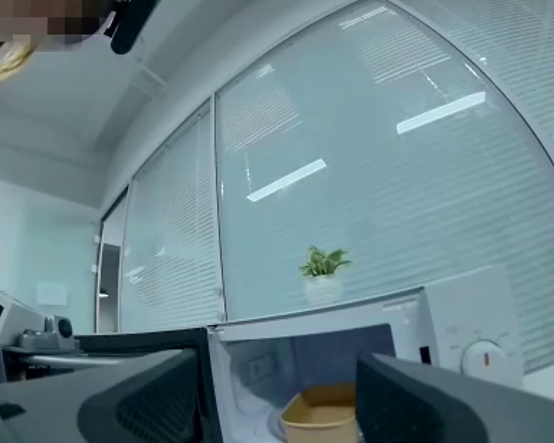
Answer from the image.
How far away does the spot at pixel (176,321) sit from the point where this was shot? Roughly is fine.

Approximately 87 centimetres.

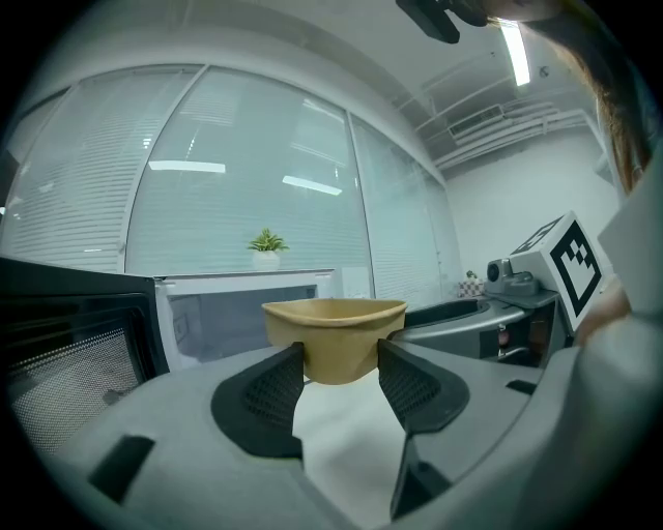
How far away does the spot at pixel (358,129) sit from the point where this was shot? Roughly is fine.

Approximately 102 centimetres.

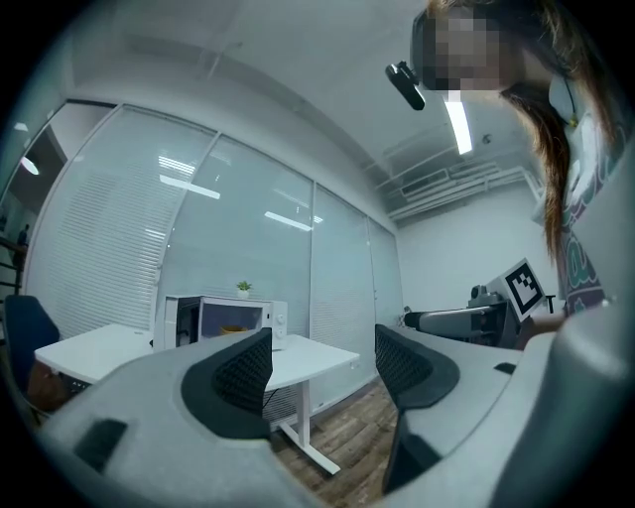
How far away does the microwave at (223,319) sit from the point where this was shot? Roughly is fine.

Approximately 76 centimetres.

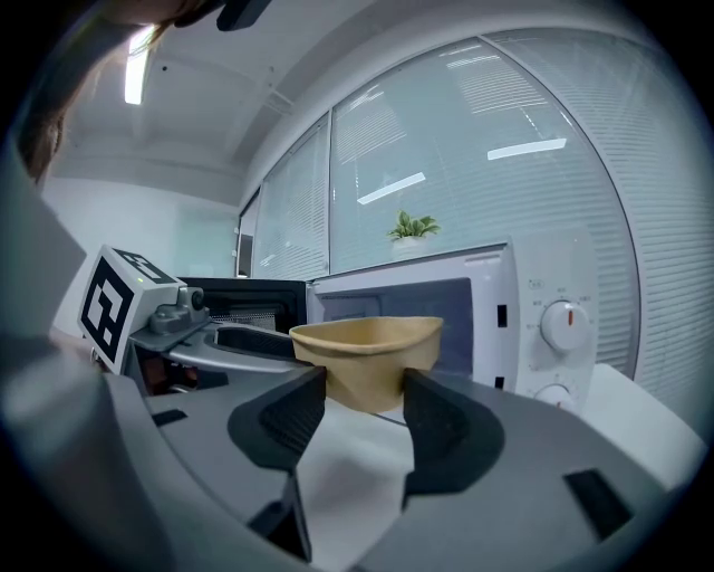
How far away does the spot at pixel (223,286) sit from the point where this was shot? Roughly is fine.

Approximately 23 centimetres.

